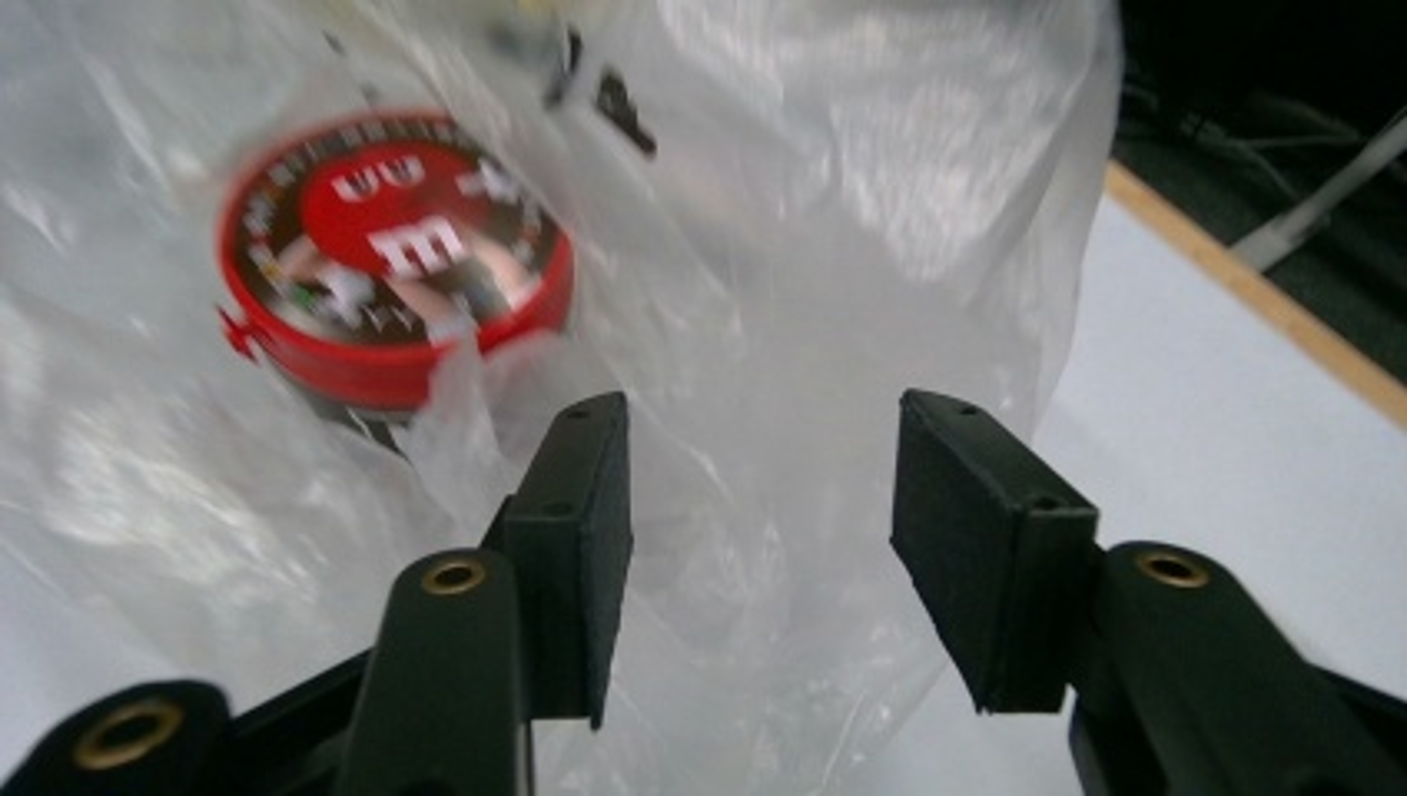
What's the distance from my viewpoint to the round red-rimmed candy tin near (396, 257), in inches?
5.1 in
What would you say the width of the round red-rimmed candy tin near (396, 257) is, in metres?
0.059 m
